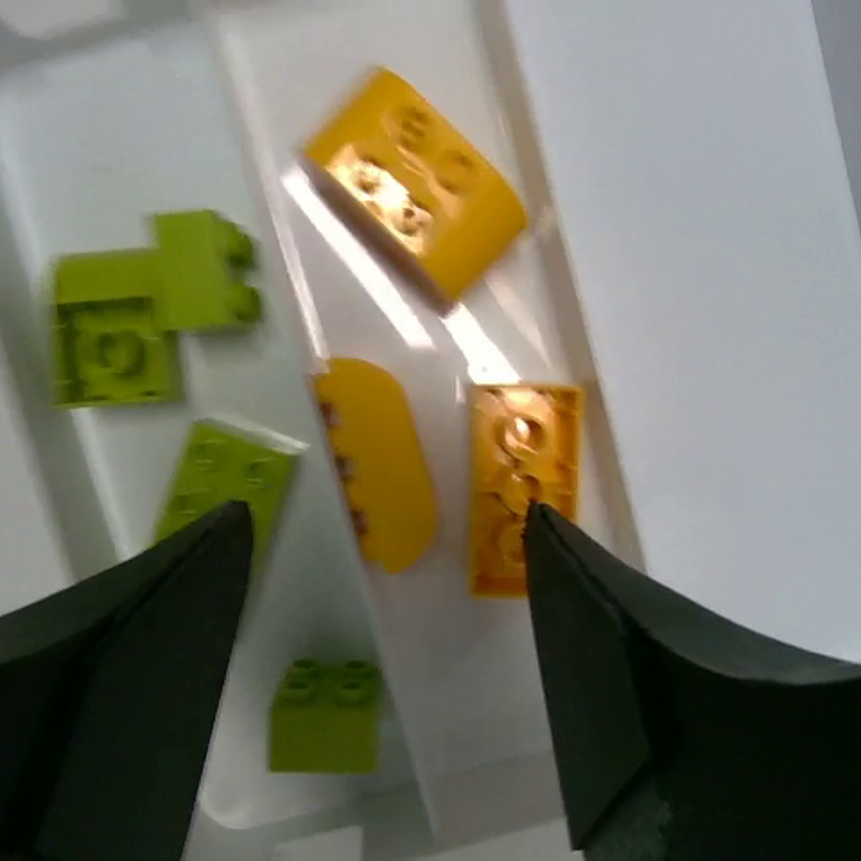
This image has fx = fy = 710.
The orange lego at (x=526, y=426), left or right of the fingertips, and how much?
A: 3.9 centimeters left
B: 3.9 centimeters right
B

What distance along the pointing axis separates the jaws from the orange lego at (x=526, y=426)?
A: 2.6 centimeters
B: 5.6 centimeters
B

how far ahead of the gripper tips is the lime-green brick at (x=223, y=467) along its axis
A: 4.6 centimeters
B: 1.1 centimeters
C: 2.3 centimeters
A

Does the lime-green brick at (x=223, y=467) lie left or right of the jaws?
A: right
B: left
B

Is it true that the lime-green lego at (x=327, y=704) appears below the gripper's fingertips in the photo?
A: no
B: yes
B

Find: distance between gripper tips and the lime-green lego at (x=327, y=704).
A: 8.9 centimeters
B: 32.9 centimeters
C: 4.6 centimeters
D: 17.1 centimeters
A

